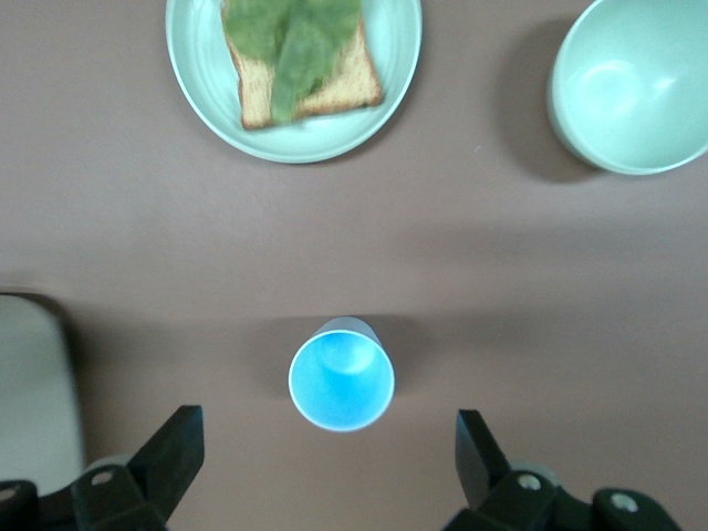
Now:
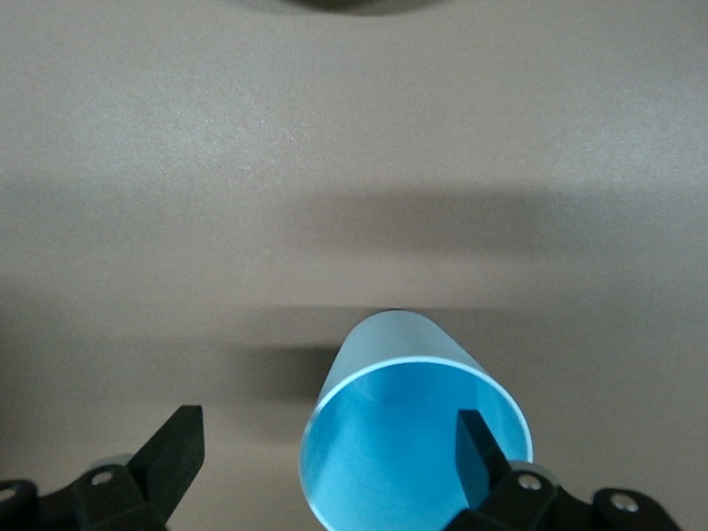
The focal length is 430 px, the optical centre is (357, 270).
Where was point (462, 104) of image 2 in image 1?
[370, 205]
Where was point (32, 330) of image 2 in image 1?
[144, 337]
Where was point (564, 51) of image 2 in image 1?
[420, 176]
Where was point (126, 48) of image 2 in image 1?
[197, 187]
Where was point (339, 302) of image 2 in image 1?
[312, 313]
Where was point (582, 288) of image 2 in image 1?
[446, 299]
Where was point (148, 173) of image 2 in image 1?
[208, 249]
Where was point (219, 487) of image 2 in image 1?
[249, 427]
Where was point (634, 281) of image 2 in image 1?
[475, 293]
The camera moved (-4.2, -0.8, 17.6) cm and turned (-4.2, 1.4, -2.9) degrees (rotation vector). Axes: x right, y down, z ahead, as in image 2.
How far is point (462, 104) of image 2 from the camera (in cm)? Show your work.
Match in image 1: (370, 205)
Lens distortion: small
Corrected for the turn = (370, 205) rotated by (4.2, -1.4, 2.9) degrees = (364, 173)
Shift in x = 364 − 462 = -98 px
Pixels from centre = 364 − 357 = 7 px
Depth = (focal length × move right − pixels from centre × move ahead) / shift = (430 × (-4.2) − 7 × 17.6) / (-98) = (-1806 − 123.2) / (-98) = -1929.2 / (-98) = 19.7 cm
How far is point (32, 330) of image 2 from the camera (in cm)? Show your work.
Match in image 1: (144, 337)
Lens distortion: small
Corrected for the turn = (144, 337) rotated by (4.2, -1.4, 2.9) degrees = (130, 295)
Shift in x = 130 − 32 = 98 px
Pixels from centre = 130 − 357 = -227 px
Depth = (focal length × move right − pixels from centre × move ahead) / shift = (430 × (-4.2) − (-227) × 17.6) / 98 = (-1806 − (-3995.2)) / 98 = 2189.2 / 98 = 22.3 cm
